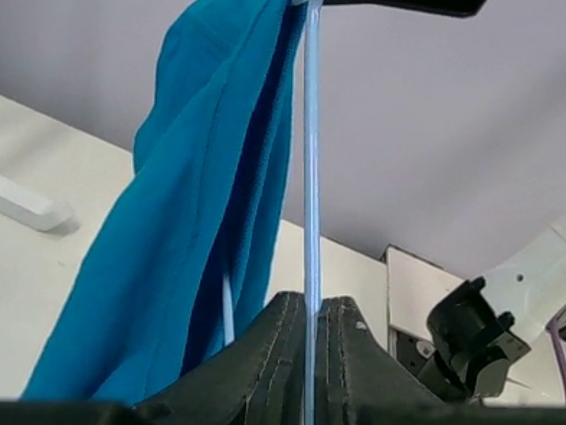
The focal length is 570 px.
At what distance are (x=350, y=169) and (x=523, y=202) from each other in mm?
248

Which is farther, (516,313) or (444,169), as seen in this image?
(444,169)

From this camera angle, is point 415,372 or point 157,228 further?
point 415,372

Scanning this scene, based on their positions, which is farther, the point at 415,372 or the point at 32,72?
the point at 32,72

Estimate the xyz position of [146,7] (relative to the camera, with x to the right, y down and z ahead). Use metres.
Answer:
(-0.169, -0.255, 0.733)

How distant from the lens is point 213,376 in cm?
8.9

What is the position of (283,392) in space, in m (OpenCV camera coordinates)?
(0.000, 0.030, 0.092)

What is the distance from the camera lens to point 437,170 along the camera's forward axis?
0.77m

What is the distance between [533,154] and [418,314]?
266mm

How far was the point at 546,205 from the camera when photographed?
0.76 meters

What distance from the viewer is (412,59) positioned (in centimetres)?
70.3

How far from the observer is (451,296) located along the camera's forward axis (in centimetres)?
51.9

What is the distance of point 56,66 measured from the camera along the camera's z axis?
0.79 m

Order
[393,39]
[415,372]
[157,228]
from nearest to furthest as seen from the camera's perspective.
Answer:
[157,228], [415,372], [393,39]

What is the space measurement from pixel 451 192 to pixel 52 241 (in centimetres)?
50.8

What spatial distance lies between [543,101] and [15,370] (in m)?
0.65

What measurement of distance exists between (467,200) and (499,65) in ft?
0.62

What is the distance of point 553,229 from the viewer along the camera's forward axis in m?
0.48

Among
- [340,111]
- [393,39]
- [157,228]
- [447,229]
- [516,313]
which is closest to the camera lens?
[157,228]

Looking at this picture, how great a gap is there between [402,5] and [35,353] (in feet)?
1.26

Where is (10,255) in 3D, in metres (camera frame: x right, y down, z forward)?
(-0.249, 0.040, 0.537)

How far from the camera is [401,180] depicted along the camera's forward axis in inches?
30.72

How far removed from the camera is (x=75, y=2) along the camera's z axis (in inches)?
29.29
